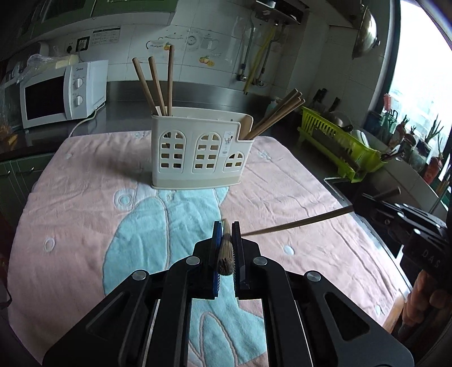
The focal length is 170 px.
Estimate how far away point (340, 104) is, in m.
0.85
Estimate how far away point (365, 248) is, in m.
0.30
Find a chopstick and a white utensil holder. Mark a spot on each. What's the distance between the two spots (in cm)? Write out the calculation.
Chopstick: pixel (135, 60), depth ~ 16.2 cm
White utensil holder: pixel (198, 150), depth ~ 29.1 cm
Difference across the image ~ 12.7 cm
Depth difference = 29.1 - 16.2 = 12.9 cm
Total distance = sqrt(difference across the image**2 + depth difference**2) = sqrt(12.7**2 + 12.9**2) = 18.1 cm
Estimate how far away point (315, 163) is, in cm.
66.3
